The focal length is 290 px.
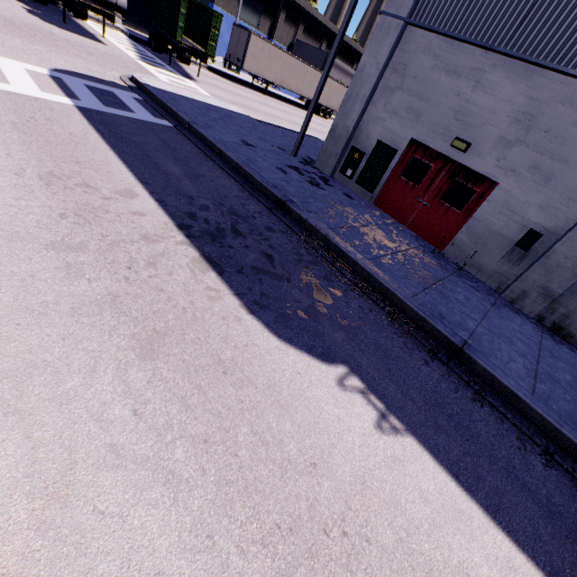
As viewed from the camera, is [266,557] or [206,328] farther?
[206,328]

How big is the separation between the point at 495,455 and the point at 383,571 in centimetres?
246

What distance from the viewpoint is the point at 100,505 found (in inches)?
79.0

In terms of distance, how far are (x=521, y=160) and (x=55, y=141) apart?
10.9 metres

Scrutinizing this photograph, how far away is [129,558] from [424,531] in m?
2.53

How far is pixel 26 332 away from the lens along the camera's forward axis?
2.69 metres

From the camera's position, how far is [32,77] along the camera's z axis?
7.68 metres

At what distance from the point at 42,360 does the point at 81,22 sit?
25.5 m

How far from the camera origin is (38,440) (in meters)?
2.14

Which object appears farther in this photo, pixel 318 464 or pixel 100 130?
pixel 100 130

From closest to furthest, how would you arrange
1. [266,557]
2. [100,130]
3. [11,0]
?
[266,557]
[100,130]
[11,0]

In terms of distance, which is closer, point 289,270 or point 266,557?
point 266,557

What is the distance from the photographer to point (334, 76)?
4344cm

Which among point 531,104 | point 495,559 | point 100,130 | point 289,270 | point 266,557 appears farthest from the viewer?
point 531,104

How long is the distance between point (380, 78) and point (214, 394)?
36.1ft

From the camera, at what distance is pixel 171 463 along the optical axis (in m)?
2.35

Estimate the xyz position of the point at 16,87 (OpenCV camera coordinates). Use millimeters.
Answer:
(-6378, -4707, 6770)

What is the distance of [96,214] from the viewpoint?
4.39 metres

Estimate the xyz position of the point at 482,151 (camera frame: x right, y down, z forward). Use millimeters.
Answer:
(5477, -3850, 8133)

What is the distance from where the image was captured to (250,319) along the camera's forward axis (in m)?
3.97

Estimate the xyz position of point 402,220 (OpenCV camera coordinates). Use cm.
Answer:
(399, -238, 1009)

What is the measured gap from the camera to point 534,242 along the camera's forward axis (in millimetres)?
7633

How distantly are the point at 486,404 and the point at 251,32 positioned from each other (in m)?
30.8
